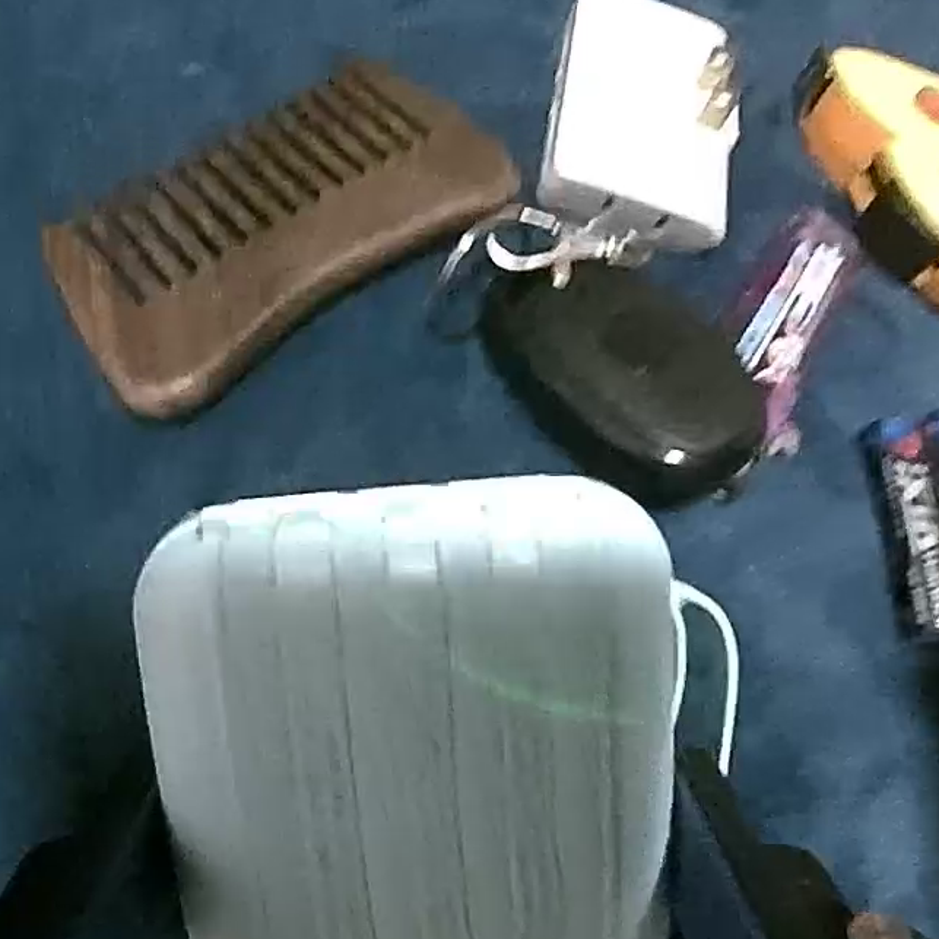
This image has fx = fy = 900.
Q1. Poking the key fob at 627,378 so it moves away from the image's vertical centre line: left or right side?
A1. Left

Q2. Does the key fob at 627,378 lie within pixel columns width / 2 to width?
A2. Yes

